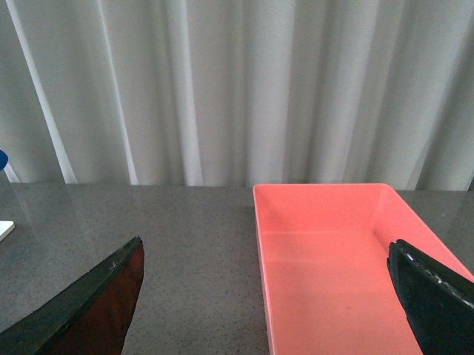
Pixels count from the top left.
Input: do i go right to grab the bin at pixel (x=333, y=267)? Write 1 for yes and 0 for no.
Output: 1
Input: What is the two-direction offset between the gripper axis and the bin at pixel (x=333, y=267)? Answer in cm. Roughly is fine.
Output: 15 cm to the right / 29 cm down
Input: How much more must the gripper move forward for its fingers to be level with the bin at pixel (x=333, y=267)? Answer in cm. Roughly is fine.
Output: 27 cm
